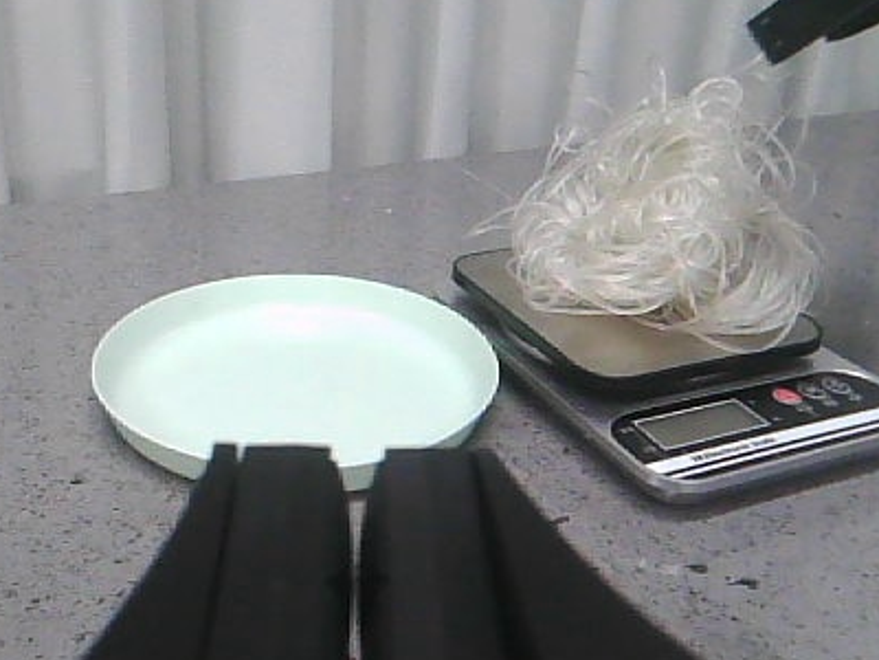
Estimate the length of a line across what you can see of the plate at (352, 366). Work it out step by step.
Physical span: about 18.0 cm
Opposite edges: (92, 362), (493, 395)
Span in pixels = sqrt((493 - 92)^2 + (395 - 362)^2) = 402 px
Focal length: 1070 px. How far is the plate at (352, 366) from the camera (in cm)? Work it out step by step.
Distance = focal length * physical span / span in pixels = 1070 * 18.0 / 402 = 47.9 cm
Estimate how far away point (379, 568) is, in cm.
9.6
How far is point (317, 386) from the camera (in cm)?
50.2
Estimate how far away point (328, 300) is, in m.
0.57
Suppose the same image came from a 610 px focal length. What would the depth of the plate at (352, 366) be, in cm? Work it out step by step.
Distance = focal length * physical span / span in pixels = 610 * 18.0 / 402 = 27.3 cm
